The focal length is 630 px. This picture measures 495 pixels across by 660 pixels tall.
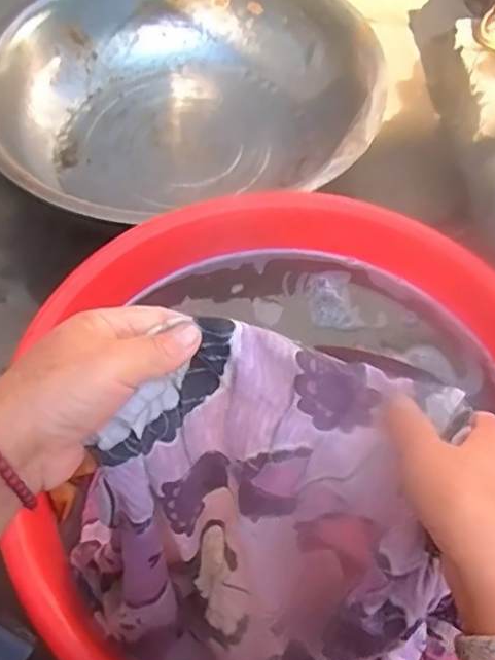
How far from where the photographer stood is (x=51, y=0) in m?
1.068

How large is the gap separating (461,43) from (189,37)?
0.494 meters

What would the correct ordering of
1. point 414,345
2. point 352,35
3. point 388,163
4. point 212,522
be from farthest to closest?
point 388,163, point 352,35, point 414,345, point 212,522

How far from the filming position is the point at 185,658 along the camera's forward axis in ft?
2.008

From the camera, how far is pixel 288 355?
38.4cm

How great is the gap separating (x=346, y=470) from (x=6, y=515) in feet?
0.704

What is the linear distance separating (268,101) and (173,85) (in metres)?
0.197

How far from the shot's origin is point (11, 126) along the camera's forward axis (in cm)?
100.4

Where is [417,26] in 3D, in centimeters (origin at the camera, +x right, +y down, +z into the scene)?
(33.9, -60.7, 126.8)

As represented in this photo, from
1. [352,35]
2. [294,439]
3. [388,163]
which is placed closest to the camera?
[294,439]

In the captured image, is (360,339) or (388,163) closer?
(360,339)

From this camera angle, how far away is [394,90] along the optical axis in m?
1.186

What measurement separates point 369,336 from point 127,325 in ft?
1.682

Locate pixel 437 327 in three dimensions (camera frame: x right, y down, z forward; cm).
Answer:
(24.2, -0.3, 81.4)

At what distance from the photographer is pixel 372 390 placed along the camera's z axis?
1.375 feet

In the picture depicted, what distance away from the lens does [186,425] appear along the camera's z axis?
1.316 feet

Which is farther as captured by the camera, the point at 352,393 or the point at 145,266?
the point at 145,266

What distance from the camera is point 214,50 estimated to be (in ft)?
3.975

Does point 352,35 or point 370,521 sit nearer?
point 370,521

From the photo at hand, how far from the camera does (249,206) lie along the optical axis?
0.820 meters

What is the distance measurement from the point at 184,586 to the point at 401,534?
0.273 metres

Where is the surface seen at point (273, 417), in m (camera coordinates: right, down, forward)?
(0.016, 0.055, 0.395)

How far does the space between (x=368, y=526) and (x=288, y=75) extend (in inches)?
37.00
